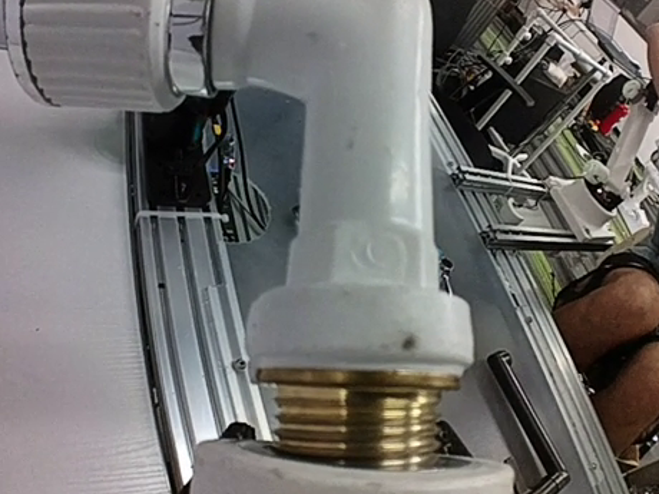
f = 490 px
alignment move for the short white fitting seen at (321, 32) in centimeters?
0.4 cm to the left, 7.8 cm up.
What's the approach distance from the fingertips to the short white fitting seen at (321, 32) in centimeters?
1.2 cm.
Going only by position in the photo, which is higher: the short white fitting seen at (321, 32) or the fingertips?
The short white fitting seen at (321, 32).
